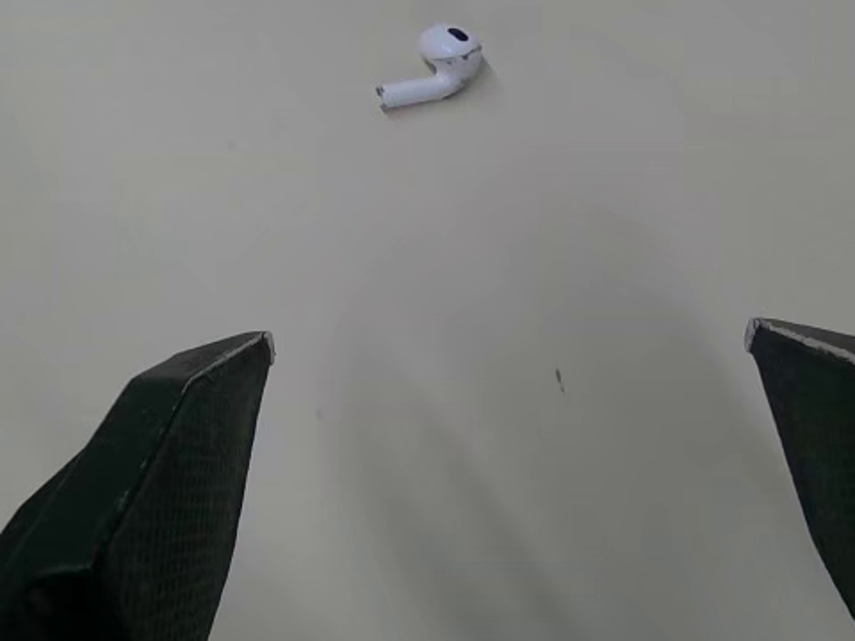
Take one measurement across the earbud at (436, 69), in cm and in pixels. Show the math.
Physical size ≈ 2.5 cm
Endpoints: (408, 104), (466, 32)
Apparent size = √((466 - 408)² + (104 - 32)²) = 92 px
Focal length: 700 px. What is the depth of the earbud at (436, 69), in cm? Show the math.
Depth = focal length × physical size / apparent size = 700 × 2.5 / 92 = 19.0 cm
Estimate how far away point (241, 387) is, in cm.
9.0
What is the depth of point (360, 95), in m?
0.189
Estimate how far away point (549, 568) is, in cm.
15.7
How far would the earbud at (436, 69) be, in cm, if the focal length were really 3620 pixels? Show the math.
Depth = focal length × physical size / apparent size = 3620 × 2.5 / 92 = 98.4 cm
